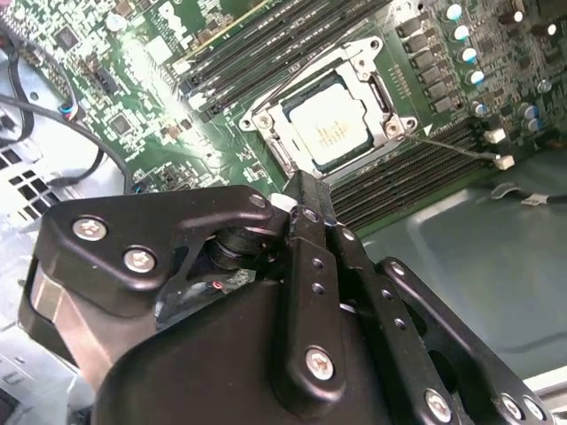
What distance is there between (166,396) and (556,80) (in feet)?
0.917

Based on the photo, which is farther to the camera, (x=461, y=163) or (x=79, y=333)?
(x=461, y=163)

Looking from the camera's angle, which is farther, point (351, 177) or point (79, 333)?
point (351, 177)

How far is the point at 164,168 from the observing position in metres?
0.255

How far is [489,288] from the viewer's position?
0.180 m

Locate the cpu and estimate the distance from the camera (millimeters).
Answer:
(331, 127), 231 millimeters

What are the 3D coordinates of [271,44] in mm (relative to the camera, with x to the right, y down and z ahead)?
(-7, -102, 215)

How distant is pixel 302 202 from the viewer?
141 mm

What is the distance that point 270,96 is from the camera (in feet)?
0.721

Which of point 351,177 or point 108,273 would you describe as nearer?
point 108,273

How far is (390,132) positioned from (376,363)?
18.3cm

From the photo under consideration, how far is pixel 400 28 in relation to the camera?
0.688ft

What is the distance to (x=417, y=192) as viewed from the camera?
0.838 ft

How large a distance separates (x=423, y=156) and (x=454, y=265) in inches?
3.15

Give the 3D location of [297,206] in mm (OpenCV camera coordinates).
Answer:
(6, -1, 131)

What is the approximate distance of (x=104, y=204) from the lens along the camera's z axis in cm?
8.1

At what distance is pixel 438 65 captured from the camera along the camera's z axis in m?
0.218

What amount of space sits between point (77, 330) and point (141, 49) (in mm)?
204
